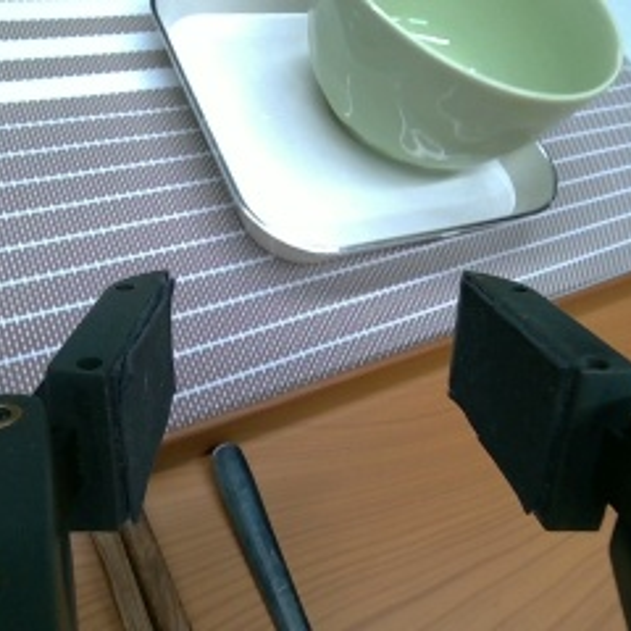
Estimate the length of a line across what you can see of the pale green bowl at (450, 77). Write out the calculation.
True span: about 10.2 cm
Edges: (319, 85), (608, 85)
Span in pixels = 608 - 319 = 289 px
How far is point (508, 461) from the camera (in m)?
0.089
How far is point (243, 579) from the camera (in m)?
0.148
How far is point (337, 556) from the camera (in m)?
0.157
